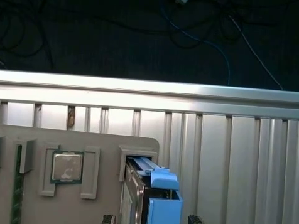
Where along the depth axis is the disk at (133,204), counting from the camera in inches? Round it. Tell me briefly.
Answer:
About 7 in from the camera.
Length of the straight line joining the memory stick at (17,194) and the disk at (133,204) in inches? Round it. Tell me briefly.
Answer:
Straight line: 6 in.
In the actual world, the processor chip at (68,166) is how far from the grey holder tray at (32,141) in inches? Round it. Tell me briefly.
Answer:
2 in
